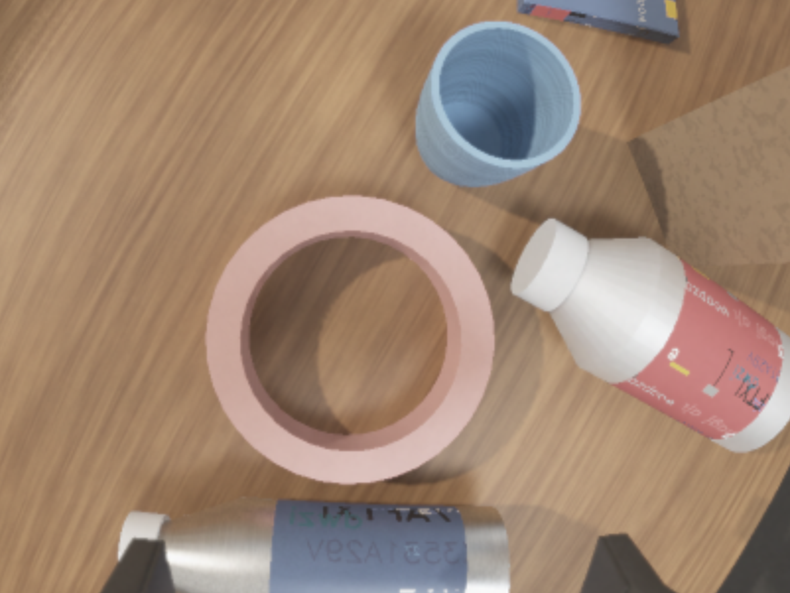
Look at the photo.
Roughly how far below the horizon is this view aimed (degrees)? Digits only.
83
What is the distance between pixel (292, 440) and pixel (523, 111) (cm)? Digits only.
14
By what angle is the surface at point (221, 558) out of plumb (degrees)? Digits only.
55
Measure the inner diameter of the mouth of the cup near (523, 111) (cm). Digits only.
4
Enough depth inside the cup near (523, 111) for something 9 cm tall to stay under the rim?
No.
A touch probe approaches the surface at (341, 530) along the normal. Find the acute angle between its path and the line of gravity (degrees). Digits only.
59
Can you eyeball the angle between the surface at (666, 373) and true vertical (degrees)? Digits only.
52
